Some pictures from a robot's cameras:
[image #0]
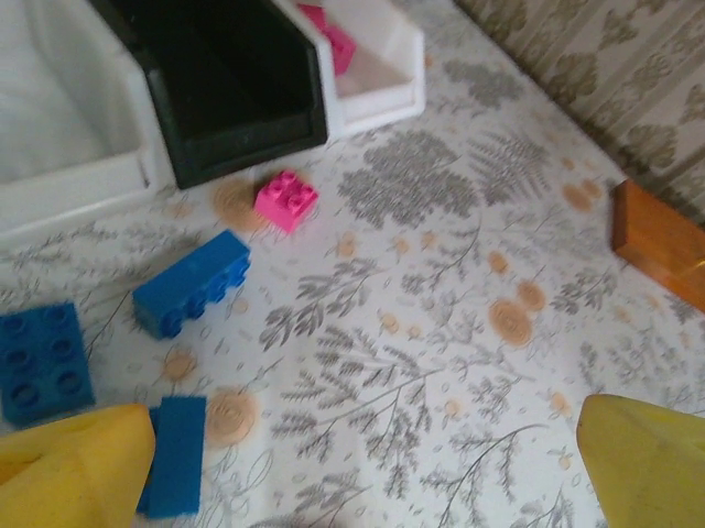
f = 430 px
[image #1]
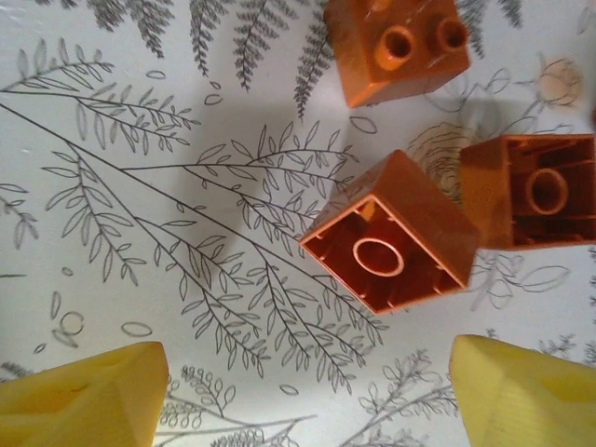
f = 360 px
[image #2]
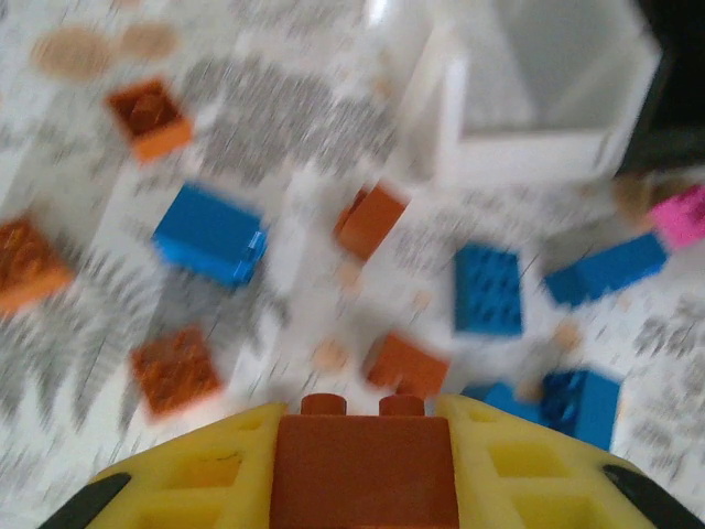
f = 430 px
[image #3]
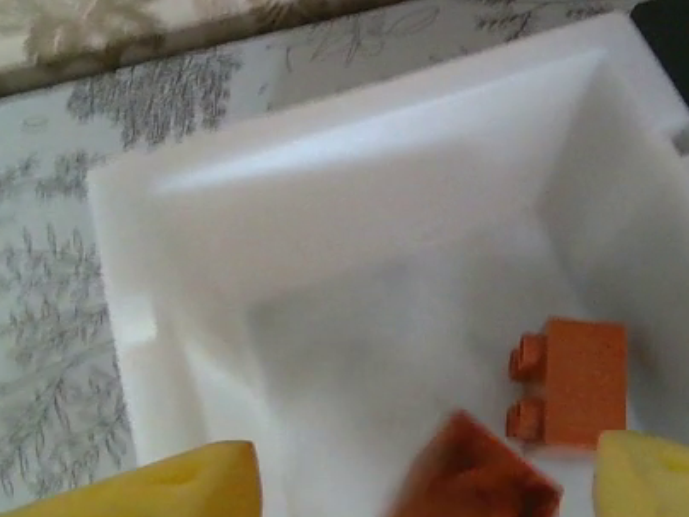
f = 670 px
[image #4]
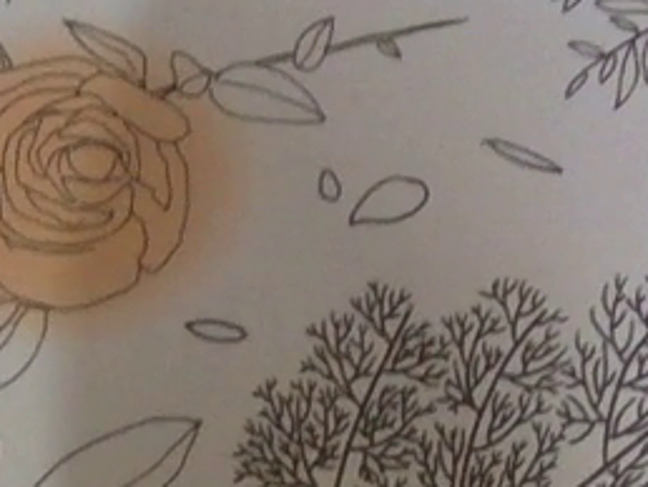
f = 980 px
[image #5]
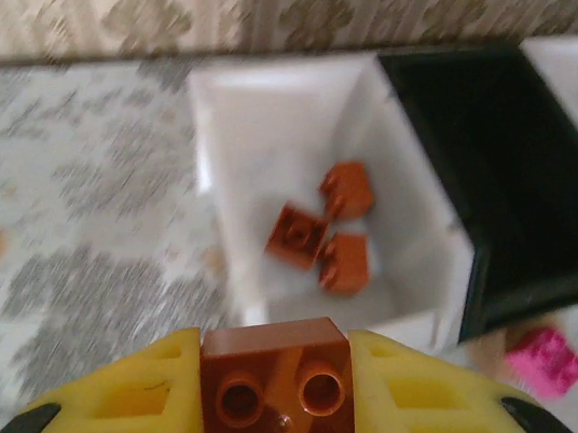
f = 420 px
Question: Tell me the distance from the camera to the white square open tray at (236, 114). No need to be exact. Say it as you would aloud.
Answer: twenty-six centimetres

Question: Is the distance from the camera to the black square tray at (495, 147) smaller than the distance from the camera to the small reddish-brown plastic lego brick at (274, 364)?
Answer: no

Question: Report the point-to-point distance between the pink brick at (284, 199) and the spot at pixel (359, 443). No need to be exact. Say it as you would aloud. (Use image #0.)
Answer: sixteen centimetres

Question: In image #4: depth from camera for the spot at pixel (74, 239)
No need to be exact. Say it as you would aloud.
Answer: ten centimetres

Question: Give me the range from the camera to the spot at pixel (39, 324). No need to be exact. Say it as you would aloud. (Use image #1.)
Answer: ten centimetres

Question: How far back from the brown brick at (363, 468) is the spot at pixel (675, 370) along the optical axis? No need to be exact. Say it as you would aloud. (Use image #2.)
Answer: eighteen centimetres

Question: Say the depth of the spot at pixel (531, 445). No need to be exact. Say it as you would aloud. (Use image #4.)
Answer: ten centimetres

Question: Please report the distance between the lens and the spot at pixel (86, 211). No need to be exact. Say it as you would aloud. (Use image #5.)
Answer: twenty-seven centimetres

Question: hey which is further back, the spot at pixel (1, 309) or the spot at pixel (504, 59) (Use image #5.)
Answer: the spot at pixel (504, 59)

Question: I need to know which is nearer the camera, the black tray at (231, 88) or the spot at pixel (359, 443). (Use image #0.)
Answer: the spot at pixel (359, 443)

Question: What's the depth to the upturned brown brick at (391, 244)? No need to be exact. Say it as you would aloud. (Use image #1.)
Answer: nine centimetres

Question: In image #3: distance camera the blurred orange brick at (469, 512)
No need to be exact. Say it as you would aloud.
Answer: sixteen centimetres

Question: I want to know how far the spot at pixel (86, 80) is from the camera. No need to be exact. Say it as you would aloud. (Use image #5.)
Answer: thirty-one centimetres

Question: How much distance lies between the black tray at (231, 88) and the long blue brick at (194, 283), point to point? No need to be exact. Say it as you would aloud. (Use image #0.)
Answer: twenty centimetres

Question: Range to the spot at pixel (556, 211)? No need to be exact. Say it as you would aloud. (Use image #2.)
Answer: twenty-eight centimetres

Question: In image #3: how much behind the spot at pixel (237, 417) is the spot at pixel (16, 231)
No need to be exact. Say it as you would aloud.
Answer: six centimetres

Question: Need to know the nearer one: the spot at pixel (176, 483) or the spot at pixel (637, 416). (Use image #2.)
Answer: the spot at pixel (176, 483)

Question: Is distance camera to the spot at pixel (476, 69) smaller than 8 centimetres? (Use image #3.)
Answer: no

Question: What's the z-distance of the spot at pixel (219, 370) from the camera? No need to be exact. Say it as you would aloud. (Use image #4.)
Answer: ten centimetres

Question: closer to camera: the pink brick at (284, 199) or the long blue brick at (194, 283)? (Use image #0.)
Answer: the long blue brick

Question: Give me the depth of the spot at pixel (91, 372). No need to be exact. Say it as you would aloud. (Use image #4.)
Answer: ten centimetres

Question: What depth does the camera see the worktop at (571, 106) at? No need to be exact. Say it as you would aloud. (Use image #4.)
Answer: eleven centimetres

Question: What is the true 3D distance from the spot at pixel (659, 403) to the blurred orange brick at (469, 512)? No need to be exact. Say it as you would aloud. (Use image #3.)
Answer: six centimetres

